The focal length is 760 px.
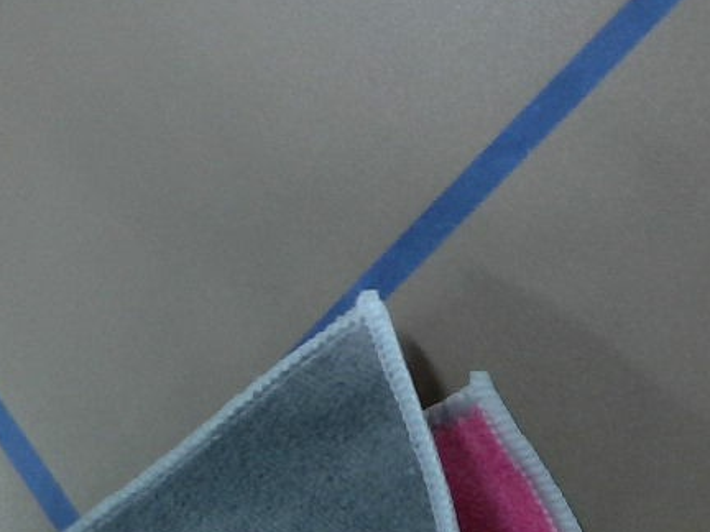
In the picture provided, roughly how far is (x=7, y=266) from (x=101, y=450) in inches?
2.89

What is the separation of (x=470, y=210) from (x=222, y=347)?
87mm

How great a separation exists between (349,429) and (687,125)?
12.0 centimetres

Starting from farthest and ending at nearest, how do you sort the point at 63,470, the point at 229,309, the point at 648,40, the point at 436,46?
the point at 63,470 > the point at 229,309 > the point at 436,46 > the point at 648,40

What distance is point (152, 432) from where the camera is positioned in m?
0.244

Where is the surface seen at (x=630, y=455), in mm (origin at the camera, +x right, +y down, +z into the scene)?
(69, 48, 189)

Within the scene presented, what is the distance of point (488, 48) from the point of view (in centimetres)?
20.9

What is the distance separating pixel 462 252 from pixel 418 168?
0.028 metres

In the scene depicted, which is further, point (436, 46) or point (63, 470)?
point (63, 470)

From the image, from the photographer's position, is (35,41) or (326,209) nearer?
(326,209)

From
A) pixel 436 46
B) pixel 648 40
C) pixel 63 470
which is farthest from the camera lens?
pixel 63 470

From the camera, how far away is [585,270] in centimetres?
19.5

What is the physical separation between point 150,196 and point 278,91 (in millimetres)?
55

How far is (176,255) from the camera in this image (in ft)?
0.802

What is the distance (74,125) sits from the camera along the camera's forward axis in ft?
0.865

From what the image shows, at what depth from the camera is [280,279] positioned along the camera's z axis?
230 millimetres

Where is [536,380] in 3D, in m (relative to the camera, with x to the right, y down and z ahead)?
(0.048, 0.030, 0.199)

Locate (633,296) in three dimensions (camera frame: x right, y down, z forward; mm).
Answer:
(71, 8, 190)

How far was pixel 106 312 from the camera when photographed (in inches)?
9.99

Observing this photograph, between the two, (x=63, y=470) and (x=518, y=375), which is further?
(x=63, y=470)

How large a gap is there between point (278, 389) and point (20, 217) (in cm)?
12.0

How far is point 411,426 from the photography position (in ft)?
0.661

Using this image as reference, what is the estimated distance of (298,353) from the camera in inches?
8.47
